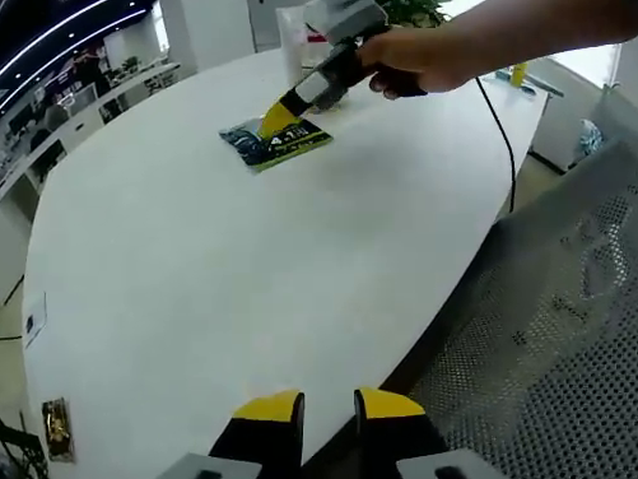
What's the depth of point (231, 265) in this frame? 0.216 m
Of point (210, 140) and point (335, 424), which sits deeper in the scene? Point (210, 140)
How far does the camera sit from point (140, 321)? 0.186 m
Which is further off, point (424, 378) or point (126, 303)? Point (126, 303)
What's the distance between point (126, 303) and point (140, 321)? 0.031 m
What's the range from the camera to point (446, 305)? 0.181 m
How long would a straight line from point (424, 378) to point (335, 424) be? 0.065 m
